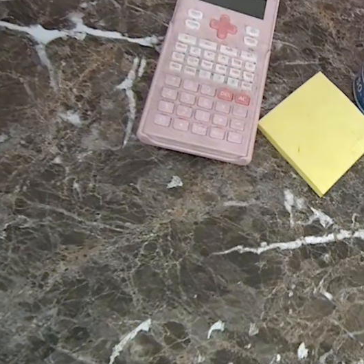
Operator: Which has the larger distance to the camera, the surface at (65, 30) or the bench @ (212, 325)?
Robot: The surface at (65, 30) is further.
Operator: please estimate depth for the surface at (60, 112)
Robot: 37.9 cm, roughly.
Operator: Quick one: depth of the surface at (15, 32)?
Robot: About 40.1 cm from the camera.
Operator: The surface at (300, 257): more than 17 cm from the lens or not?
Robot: Yes.
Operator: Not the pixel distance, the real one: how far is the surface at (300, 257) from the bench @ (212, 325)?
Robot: Roughly 7.5 cm in a straight line.
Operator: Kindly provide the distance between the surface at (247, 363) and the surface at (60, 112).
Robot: approx 21.0 cm
